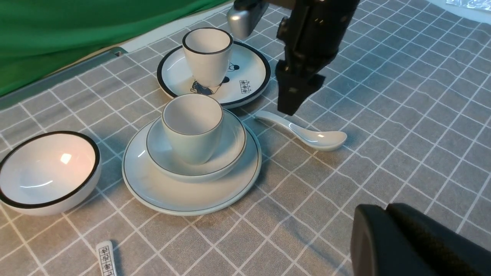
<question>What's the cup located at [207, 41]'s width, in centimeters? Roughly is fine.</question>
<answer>About 7 centimeters.</answer>
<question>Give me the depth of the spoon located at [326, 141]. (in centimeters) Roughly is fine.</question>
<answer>About 49 centimeters.</answer>
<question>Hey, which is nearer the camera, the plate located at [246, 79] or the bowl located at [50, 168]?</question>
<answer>The bowl.</answer>
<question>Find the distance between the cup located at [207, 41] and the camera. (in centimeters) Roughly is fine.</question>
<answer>About 55 centimeters.</answer>
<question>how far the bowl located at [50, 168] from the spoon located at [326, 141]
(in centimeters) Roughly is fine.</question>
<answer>About 36 centimeters.</answer>
